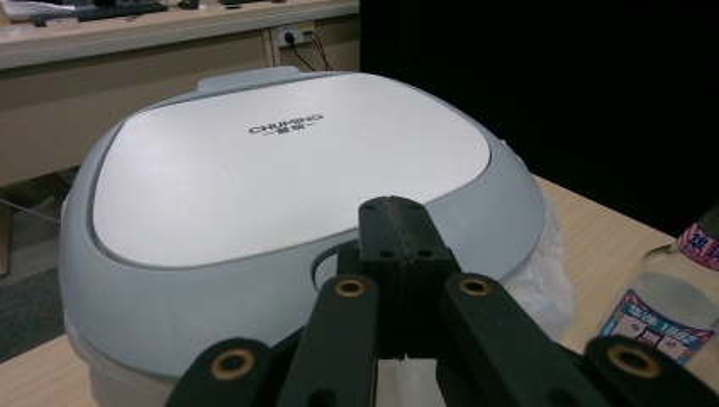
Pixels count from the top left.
- Tell me the distance from the viewpoint to point (27, 277). Give it in cm.
- It's 129.6 cm away.
- Is a bottle visible? Reply YES or NO.
- YES
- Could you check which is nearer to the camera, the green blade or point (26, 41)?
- This photo doesn't show any green blade.
- Need depth of point (27, 163) from the camera. Give it in cm.
- Estimated at 121.6 cm.
